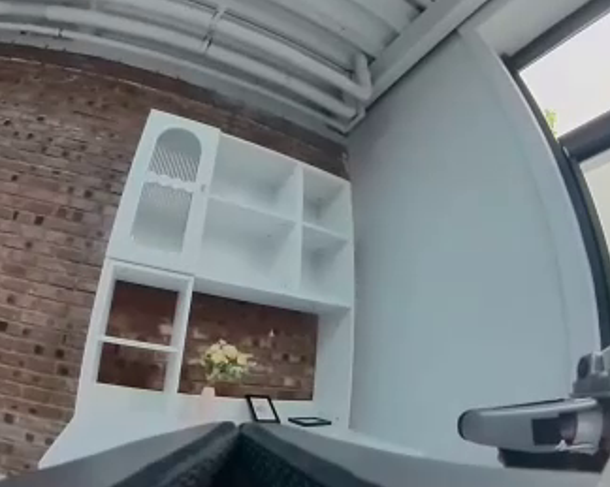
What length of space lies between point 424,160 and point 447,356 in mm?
1030

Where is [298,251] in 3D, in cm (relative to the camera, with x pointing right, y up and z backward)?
(-2.5, -2.9, -114.6)

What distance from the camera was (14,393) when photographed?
1.945 feet

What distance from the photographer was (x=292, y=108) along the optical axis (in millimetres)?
1910

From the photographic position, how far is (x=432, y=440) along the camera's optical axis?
3.572 feet

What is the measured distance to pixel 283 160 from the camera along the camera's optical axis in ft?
4.268

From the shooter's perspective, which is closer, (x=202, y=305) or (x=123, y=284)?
(x=123, y=284)

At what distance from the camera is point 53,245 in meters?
0.859

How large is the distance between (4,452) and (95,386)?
1.605 feet

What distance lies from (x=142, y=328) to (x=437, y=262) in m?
1.384

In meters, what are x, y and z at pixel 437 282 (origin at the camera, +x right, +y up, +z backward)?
(0.643, -0.177, -1.355)

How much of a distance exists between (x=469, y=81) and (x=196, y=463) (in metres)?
1.940

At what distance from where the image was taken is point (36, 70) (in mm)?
996

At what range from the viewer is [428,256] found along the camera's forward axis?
1.437m

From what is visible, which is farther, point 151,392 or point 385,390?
point 385,390

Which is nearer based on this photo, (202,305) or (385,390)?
(202,305)

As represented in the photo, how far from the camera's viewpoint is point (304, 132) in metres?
1.949

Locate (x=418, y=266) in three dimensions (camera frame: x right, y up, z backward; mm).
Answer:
(586, -107, -1462)

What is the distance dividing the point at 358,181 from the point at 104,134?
1.574m

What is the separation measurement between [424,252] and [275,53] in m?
1.277

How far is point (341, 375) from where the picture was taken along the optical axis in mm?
1136
